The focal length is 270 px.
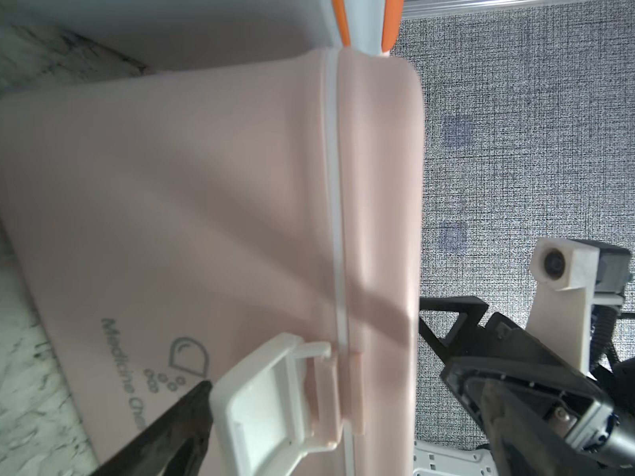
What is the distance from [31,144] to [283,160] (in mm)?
101

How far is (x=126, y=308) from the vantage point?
0.11 metres

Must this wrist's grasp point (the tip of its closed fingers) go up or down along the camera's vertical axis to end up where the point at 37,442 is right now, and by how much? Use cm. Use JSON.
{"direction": "down", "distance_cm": 2.5}

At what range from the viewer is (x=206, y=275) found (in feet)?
0.33

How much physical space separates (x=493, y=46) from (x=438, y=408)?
2.650ft

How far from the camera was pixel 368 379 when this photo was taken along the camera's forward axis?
0.09 m

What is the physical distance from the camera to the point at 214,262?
0.10 m

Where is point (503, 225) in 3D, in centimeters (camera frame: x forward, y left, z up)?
(58.2, -43.6, 2.8)

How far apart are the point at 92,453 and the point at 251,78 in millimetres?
176

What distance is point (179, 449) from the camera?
0.257ft

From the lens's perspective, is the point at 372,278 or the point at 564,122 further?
the point at 564,122

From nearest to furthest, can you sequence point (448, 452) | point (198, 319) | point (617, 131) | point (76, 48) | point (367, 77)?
point (367, 77) → point (198, 319) → point (76, 48) → point (448, 452) → point (617, 131)

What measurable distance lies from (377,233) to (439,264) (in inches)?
23.88

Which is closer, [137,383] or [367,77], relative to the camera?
[367,77]

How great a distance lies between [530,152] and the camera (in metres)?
0.57

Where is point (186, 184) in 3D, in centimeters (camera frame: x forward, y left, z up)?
(9.8, 4.5, 1.7)

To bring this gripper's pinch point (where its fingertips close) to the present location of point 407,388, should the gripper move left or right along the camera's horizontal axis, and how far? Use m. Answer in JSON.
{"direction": "right", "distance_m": 0.023}

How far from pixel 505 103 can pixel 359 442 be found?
72.8 cm

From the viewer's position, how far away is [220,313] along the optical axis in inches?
3.95

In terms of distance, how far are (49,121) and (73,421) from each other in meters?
0.12

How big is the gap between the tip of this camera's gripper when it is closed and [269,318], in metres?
0.04

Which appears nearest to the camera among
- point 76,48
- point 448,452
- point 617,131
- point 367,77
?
point 367,77

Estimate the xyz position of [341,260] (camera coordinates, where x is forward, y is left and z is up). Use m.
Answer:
(0.084, -0.008, -0.007)

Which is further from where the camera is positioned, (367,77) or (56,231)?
(56,231)

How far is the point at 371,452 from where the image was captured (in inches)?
3.91

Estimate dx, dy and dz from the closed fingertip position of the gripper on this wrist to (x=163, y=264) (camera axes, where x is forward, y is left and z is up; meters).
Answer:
(0.011, 0.066, 0.043)

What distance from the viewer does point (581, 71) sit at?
1.772 ft
